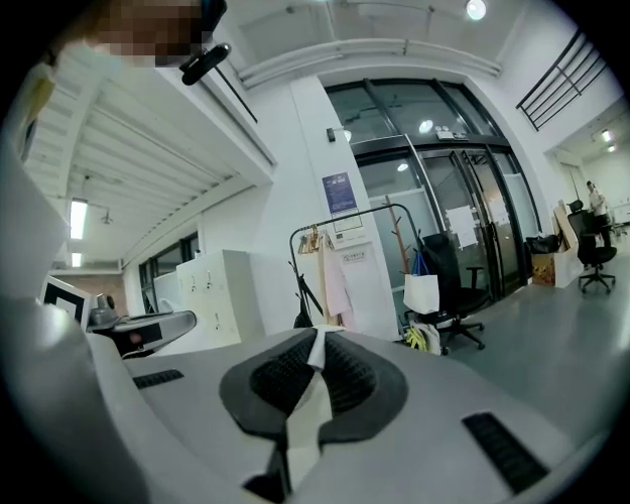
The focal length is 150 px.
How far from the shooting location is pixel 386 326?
146.7cm

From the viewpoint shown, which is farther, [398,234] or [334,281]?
[398,234]

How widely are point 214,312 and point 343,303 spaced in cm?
137.0

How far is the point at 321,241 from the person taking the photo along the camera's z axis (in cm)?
108.3

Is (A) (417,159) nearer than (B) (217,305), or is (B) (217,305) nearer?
(B) (217,305)

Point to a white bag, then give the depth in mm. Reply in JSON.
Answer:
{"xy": [434, 289], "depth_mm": 893}

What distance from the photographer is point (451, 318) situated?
1516 mm

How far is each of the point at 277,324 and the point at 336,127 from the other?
2.616 metres

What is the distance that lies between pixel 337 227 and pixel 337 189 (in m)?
0.445

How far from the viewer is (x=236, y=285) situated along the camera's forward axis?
1.493 m

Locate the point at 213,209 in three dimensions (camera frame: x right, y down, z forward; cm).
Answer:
(-153.1, -64.3, 201.5)

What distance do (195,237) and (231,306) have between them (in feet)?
6.927

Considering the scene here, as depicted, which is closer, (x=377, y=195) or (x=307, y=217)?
(x=307, y=217)

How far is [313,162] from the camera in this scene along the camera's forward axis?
5.609 feet

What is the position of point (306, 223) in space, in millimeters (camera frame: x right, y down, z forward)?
(-91, -322, 1690)

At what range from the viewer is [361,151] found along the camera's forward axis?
183.7 cm

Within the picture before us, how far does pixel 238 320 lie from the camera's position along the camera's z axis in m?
1.381

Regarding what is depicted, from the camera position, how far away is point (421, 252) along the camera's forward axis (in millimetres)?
1034
